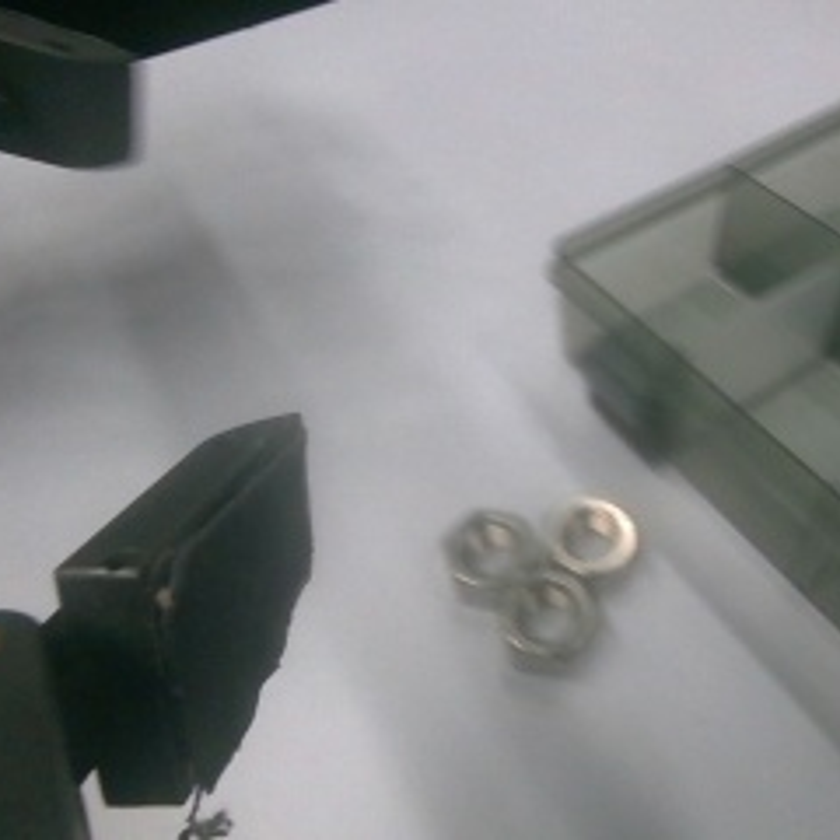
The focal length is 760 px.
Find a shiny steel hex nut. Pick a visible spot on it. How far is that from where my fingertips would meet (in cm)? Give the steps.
Where the fingertips would meet: pixel (583, 463), depth ≈ 11.2 cm
Shiny steel hex nut: pixel (495, 551), depth ≈ 19.0 cm
Ahead = object depth − fingertip depth = 19.0 − 11.2 = 7.8 cm
Right of the fingertips ≈ -1.6 cm
Down from the fingertips ≈ 2.7 cm
Straight-line distance = √(ahead² + right² + down²) = √(7.8² + (-1.6)² + 2.7²) = 8.4 cm
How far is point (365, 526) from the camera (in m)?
0.199
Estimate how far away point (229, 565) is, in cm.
7.1
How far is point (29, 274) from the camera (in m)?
0.274
